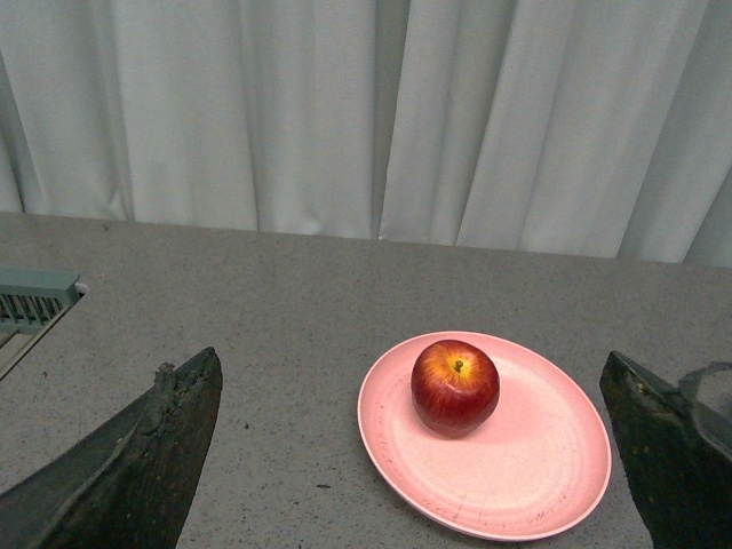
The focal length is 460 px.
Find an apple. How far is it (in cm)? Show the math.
Location: (455, 383)
Opposite edges: (420, 353), (485, 419)
Size in pixels = √((485 - 420)² + (419 - 353)²) = 93 px
Physical size ≈ 7.9 cm
Distance = focal length · physical size / size in pixels = 460 · 7.9 / 93 = 39.1 cm
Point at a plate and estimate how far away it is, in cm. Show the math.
Location: (527, 475)
Opposite edges: (366, 377), (602, 495)
Size in pixels = √((602 - 366)² + (495 - 377)²) = 264 px
Physical size ≈ 22.1 cm
Distance = focal length · physical size / size in pixels = 460 · 22.1 / 264 = 38.5 cm
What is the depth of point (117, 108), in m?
0.664
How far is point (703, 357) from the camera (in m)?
0.554
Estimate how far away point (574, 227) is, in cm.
71.5
